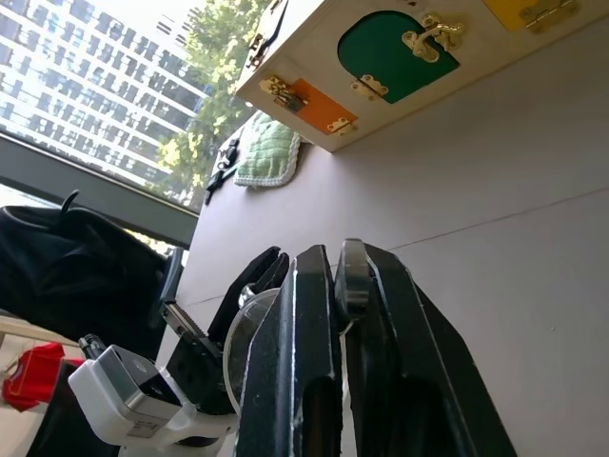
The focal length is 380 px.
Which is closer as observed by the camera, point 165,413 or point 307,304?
point 307,304

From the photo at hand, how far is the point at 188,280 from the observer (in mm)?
695

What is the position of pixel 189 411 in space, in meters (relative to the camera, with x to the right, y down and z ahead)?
(-0.063, 0.101, 0.214)

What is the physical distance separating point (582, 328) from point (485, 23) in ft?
0.616

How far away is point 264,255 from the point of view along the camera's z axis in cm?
24.1

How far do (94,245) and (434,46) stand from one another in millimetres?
841

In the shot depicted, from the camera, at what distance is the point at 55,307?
842 mm

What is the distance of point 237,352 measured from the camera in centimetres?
18.6

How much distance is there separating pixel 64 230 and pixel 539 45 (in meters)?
0.930

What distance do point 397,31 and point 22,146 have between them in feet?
3.486

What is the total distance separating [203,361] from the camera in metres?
0.221

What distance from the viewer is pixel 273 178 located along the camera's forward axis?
0.512 metres

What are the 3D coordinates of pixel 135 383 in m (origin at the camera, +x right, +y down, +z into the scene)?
(-0.081, 0.074, 0.185)

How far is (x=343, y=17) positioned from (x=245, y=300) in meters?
0.200

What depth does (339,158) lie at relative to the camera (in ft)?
1.324

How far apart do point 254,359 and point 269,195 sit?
1.533 ft

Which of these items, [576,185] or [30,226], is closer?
[576,185]

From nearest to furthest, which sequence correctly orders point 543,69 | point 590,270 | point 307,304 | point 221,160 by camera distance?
point 307,304 < point 590,270 < point 543,69 < point 221,160

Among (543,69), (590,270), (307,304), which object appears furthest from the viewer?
(543,69)

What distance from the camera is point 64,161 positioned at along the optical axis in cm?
100.6

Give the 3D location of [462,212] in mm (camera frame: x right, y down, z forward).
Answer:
(110, -14, 254)

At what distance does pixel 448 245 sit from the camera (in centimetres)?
25.4

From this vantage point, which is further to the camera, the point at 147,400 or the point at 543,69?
the point at 543,69
